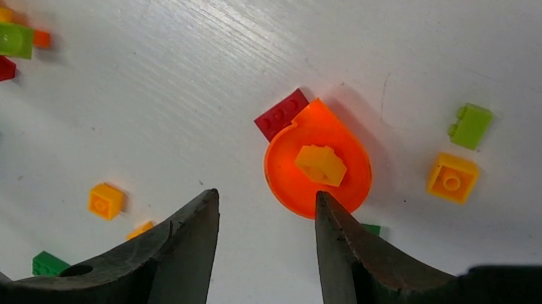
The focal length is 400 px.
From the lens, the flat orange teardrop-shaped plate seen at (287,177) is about 18 centimetres away.
